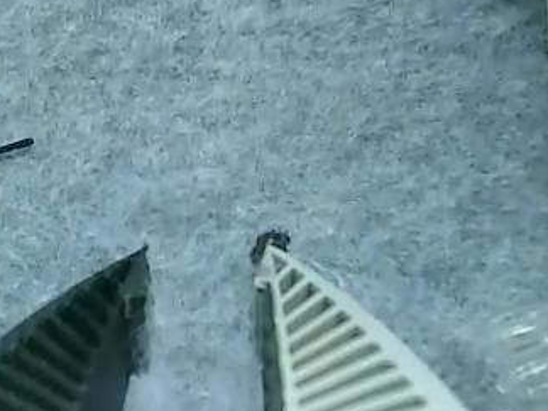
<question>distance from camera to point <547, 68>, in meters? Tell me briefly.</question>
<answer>In this image, the depth of point <547, 68> is roughly 0.180m.</answer>
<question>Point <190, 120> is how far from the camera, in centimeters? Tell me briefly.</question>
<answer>Point <190, 120> appears at a camera distance of 18.4cm.</answer>
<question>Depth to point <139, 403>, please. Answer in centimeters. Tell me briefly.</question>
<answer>The range from the camera to point <139, 403> is 17.7cm.</answer>
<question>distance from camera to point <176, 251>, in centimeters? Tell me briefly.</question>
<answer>The estimated depth of point <176, 251> from the camera is 18.0cm.</answer>
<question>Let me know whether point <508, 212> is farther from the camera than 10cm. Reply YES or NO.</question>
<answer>YES</answer>
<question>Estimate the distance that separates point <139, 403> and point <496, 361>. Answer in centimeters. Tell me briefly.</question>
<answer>The distance separating point <139, 403> and point <496, 361> is roughly 7.9cm.</answer>
